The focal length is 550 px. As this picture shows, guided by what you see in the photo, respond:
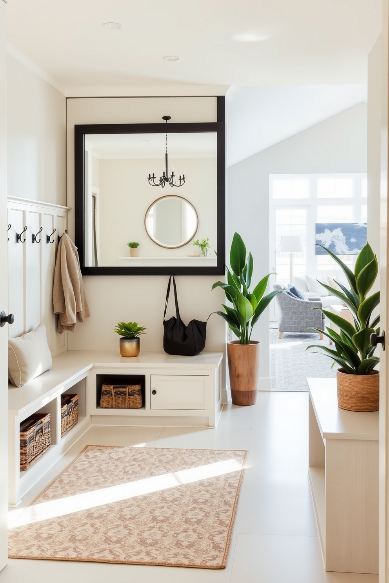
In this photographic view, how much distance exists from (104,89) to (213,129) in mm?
892

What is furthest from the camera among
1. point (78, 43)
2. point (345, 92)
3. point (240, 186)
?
point (345, 92)

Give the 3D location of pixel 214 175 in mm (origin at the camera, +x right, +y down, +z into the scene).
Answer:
(151, -882, 4164)

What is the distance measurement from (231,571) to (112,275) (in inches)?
104

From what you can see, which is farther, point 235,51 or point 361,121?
point 361,121

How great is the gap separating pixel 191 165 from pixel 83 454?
7.37 ft

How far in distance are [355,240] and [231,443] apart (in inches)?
279

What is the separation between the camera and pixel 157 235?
4207mm

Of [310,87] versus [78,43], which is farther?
[310,87]

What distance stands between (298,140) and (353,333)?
7.53m

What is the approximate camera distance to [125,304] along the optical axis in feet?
14.1

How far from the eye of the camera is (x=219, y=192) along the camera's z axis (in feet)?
13.6

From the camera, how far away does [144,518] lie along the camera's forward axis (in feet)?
7.88

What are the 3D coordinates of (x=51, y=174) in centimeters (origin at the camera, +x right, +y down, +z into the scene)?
(-103, -84, 392)

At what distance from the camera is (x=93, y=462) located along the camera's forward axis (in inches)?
122

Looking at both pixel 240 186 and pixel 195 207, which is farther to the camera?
pixel 240 186

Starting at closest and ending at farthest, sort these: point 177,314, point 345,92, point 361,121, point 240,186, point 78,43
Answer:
point 78,43 → point 177,314 → point 240,186 → point 345,92 → point 361,121

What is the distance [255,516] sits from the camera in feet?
8.02

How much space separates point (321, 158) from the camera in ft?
30.5

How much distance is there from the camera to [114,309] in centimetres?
432

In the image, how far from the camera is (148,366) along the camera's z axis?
374cm

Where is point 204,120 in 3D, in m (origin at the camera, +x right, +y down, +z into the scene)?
(0.07, -1.31, 4.16)

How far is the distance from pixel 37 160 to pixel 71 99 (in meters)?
0.84
